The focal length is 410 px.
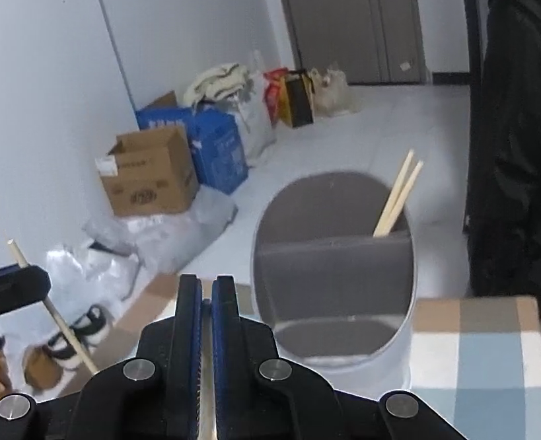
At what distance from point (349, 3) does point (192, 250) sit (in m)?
1.847

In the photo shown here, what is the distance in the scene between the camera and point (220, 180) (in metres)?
1.471

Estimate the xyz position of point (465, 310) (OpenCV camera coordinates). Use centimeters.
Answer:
(19.8, 9.3, 37.1)

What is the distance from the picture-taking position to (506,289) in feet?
1.474

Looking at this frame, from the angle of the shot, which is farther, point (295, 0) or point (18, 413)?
point (295, 0)

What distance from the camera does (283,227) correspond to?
11.52 inches

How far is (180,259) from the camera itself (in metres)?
1.185

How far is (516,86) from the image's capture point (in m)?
0.344

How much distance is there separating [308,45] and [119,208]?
1802 millimetres

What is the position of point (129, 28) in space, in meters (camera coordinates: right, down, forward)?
(-0.507, -0.706, 1.315)

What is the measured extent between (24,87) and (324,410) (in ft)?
3.974

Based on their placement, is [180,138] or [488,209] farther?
[180,138]

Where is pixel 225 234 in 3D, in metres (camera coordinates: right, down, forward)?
(-0.146, 0.049, 1.328)

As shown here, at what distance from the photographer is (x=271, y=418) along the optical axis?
0.236 feet

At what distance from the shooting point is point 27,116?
0.991 metres

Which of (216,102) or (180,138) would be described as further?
(216,102)

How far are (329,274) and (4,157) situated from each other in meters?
1.031

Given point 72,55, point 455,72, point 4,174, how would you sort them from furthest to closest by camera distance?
point 455,72, point 72,55, point 4,174

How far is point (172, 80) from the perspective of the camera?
1.583m

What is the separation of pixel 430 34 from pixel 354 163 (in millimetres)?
1167

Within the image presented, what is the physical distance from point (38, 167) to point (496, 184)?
113.8cm

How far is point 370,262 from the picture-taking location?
0.889ft

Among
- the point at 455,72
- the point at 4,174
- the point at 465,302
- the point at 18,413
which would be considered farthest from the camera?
the point at 455,72
